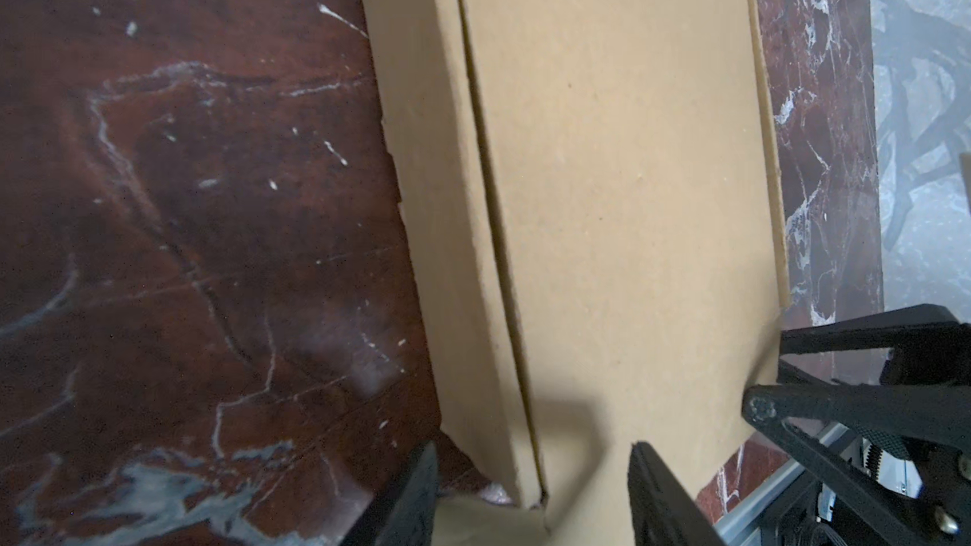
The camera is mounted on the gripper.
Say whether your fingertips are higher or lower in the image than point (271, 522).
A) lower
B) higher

B

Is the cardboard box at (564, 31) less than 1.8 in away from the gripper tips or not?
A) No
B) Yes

A

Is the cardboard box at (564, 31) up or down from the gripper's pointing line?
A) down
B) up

B

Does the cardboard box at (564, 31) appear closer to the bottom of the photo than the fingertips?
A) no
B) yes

A

